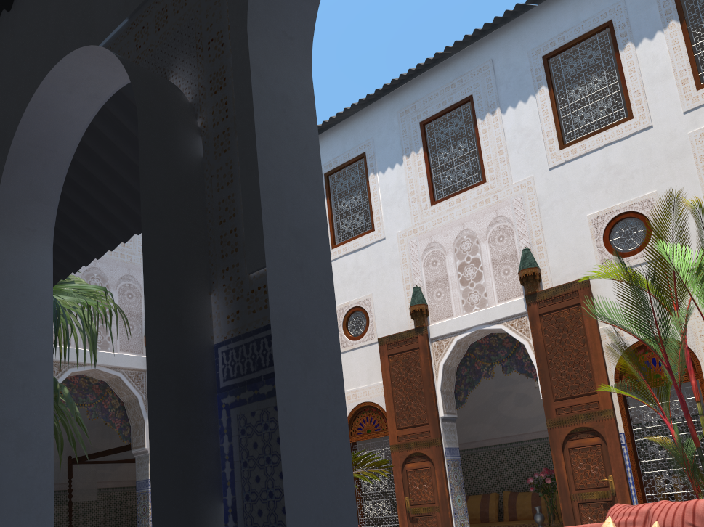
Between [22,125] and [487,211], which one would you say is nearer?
[22,125]

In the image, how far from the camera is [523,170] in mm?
6163

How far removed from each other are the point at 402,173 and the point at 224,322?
6.05 metres

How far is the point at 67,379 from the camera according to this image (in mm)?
5998

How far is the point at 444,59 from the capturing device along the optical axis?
24.4 ft

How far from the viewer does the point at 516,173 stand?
6.20 m

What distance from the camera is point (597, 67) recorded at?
747cm

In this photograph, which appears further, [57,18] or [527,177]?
[527,177]

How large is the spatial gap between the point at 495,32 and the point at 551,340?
319 cm

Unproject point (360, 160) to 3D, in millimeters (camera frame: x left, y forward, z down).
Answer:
(-102, 7711, -1179)

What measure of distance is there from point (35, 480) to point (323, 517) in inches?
38.2

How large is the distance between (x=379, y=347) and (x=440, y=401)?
901 millimetres

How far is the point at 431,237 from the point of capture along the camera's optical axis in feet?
21.9

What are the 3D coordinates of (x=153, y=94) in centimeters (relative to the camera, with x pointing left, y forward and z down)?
(39, 133, -33)

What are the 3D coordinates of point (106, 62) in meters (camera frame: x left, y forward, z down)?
(0.55, 1.52, -0.45)

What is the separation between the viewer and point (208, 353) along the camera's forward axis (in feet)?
3.91

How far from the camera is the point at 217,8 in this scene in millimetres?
1422

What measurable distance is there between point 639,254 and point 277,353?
503 centimetres

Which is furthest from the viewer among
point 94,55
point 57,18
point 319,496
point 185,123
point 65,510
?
point 65,510

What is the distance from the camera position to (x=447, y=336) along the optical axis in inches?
246

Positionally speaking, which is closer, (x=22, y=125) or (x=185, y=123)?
(x=185, y=123)

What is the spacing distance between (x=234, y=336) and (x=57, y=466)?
8152 mm

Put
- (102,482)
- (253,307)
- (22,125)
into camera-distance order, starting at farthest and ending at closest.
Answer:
(102,482), (22,125), (253,307)
